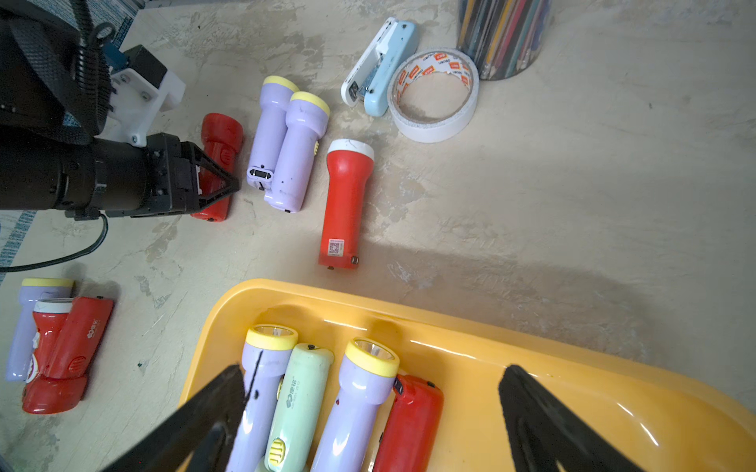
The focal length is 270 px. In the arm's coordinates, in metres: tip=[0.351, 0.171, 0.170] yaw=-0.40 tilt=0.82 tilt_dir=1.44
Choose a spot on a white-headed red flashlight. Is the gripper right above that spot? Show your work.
White-headed red flashlight: pixel (347, 195)
Where the gripper would land: (423, 352)
Gap right in the image ~ -0.062 m
Gap up in the image ~ 0.132 m
Image right, in the arm's axes = (cos(yaw), sin(yaw)) = (cos(-0.40), sin(-0.40)) = (0.921, -0.389)
Image up, in the arm's axes = (-sin(yaw), cos(yaw)) = (0.389, 0.921)
Move = gap right * image right + gap up * image up = -0.062 * (0.921, -0.389) + 0.132 * (0.389, 0.921) = (-0.006, 0.146) m
Goal = tip + move = (0.351, 0.171) + (-0.006, 0.146) = (0.345, 0.317) m
Length of the move = sqrt((-0.006)**2 + 0.146**2) = 0.146 m
Lined up (within 0.02 m)? 0.146 >= 0.02, so no
